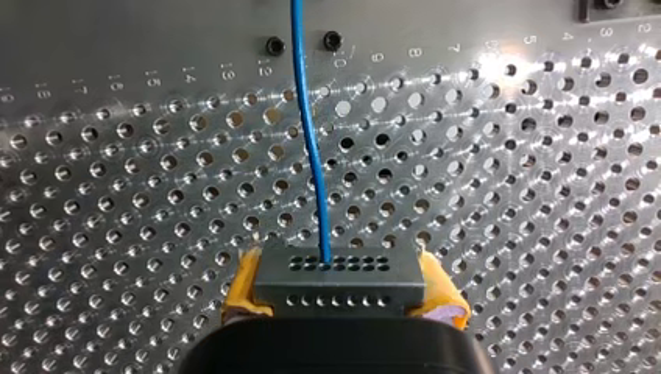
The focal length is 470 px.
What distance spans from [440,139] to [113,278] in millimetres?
209

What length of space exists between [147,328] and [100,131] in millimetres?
122

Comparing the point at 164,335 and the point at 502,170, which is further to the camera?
the point at 164,335

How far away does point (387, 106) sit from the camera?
0.257 m

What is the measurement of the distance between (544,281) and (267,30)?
21.7 cm

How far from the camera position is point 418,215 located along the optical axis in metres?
0.274

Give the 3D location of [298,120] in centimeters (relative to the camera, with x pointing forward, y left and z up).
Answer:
(25.8, 1.9, 4.4)

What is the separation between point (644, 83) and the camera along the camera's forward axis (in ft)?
0.836

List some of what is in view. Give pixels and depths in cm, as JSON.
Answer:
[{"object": "worktop", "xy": [498, 70], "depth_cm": 25.2}]

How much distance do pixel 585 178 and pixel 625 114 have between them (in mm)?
40

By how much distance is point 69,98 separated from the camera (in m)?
0.253

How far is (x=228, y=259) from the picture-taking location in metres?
0.284

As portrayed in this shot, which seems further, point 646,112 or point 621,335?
point 621,335

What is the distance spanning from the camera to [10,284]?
282mm

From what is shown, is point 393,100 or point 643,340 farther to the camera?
point 643,340

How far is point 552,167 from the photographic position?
26.7cm

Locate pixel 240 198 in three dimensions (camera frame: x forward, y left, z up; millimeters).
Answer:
(270, 53, 1)

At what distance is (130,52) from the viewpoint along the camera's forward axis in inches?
9.74
